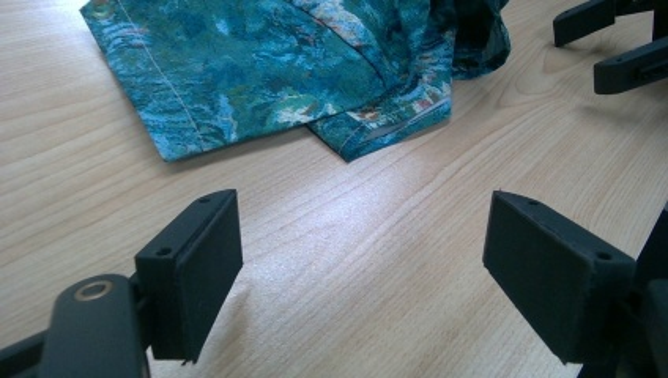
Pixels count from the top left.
Question: Depth reading at the spot at pixel 312,263? Use cm. Digits only.
Answer: 13.1

Question: i need the depth for the spot at pixel 126,117
Use cm. Digits only.
Answer: 16.0

Question: distance from camera to the spot at pixel 267,44? Use cm. Digits only.
Answer: 18.7

